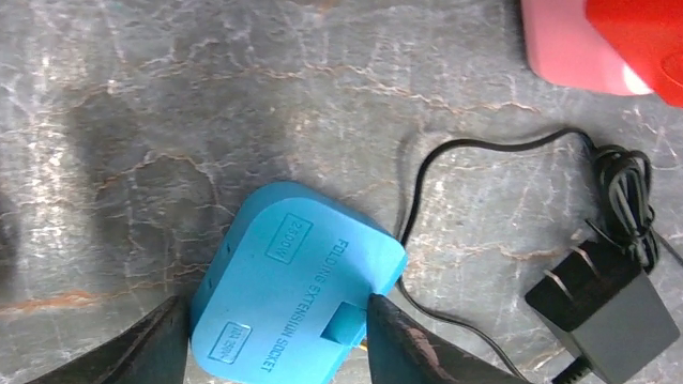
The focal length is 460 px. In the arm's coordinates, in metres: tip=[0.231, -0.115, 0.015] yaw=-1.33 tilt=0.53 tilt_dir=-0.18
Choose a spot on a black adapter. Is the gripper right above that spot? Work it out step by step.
Black adapter: at (594, 301)
Where the gripper would land: (276, 307)
Offset right in the image ≈ 0.116 m
Offset up in the image ≈ -0.007 m
Image right, in the arm's axes = (cos(yaw), sin(yaw)) = (cos(-1.33), sin(-1.33)) = (0.238, -0.971)
Image up, in the arm's axes = (-sin(yaw), cos(yaw)) = (0.971, 0.238)
Move = offset right · image right + offset up · image up = 0.116 · (0.238, -0.971) + (-0.007) · (0.971, 0.238) = (0.021, -0.114) m
Target = tip + move = (0.231, -0.115) + (0.021, -0.114) = (0.252, -0.229) m
Length of the move = √(0.021² + (-0.114)²) = 0.116 m
Lined up (within 0.02 m)? 0.116 ≥ 0.02, so no
